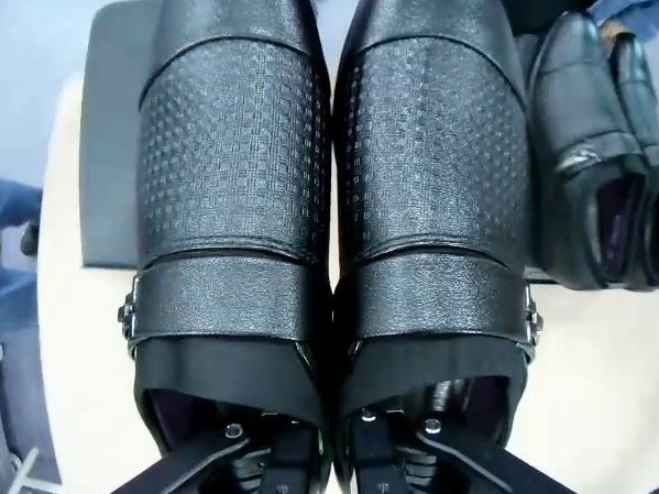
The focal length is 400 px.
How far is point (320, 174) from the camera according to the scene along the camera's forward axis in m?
0.13

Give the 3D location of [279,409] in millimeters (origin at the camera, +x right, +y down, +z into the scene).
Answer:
(-14, 44, 101)

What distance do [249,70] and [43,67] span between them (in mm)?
1722

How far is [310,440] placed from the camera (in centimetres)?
10.0

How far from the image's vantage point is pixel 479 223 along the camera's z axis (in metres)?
0.12

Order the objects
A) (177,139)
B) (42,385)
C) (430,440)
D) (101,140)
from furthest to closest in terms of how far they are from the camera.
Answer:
(42,385), (101,140), (177,139), (430,440)

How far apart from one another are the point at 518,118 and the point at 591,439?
537 mm

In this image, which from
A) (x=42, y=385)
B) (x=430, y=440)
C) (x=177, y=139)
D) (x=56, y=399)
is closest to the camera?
(x=430, y=440)

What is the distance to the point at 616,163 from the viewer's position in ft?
0.87

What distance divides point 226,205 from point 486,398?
9.8 centimetres

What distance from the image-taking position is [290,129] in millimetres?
124

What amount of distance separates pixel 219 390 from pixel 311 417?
0.088 ft

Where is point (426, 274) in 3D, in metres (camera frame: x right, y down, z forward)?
(0.028, 0.008, 0.112)

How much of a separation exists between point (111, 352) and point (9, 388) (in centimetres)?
132.2

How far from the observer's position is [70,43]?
122.7 cm

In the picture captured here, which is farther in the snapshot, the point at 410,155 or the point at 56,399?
the point at 56,399

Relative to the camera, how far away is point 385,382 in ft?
0.34

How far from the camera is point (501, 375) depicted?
0.10 m

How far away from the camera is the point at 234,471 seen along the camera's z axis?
0.319 feet

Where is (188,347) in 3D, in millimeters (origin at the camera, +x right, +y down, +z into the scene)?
(-39, 28, 104)

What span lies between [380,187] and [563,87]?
0.29 m

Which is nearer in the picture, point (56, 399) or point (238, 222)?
point (238, 222)
